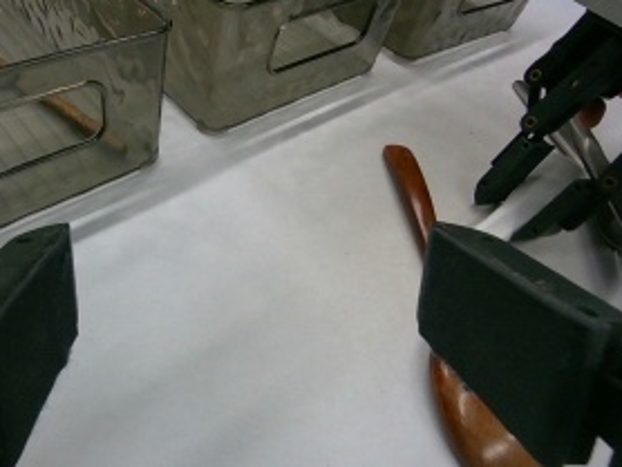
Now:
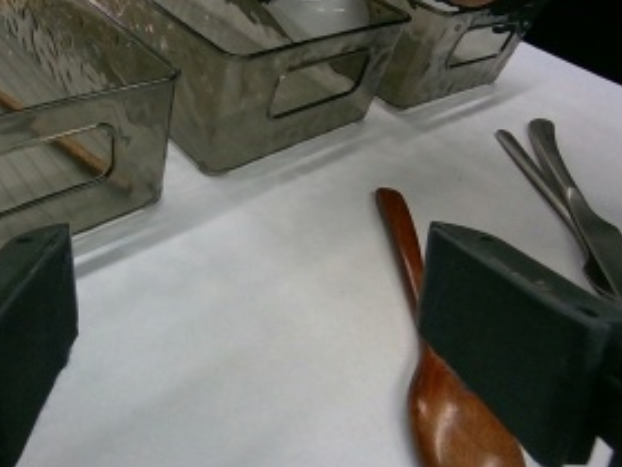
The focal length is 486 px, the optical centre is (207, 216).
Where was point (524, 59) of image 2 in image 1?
[542, 1]
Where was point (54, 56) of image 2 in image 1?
[43, 11]
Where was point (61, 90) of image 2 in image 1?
[52, 47]
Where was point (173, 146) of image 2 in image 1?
[169, 104]
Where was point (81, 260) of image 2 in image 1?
[76, 224]
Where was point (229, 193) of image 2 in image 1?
[228, 152]
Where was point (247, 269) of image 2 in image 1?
[247, 230]
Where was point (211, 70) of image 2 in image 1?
[206, 21]
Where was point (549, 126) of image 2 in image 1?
hidden
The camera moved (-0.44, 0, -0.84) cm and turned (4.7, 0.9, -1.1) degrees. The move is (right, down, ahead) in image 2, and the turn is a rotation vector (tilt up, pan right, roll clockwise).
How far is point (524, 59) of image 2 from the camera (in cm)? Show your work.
Match in image 1: (542, 1)
Lens distortion: small
Without the rotation = (542, 1) rotated by (-4.7, -0.9, 1.1) degrees = (524, 55)
Parallax in y = 55 − 59 = -4 px, too small to triangulate
Depth ≈ 48.6 cm
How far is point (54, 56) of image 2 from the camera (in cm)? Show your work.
Match in image 1: (43, 11)
Lens distortion: small
Without the rotation = (43, 11) rotated by (-4.7, -0.9, 1.1) degrees = (43, 52)
Parallax in x = 43 − 54 = -11 px
Pixels from centre = 43 − 207 = -164 px
Depth = (focal length × move right − pixels from centre × move ahead) ÷ parallax = (486 × (-0.44) − (-164) × (-0.84)) ÷ (-11) = (-213.84 − 137.76) ÷ (-11) = -351.6 ÷ (-11) = 32.0 cm
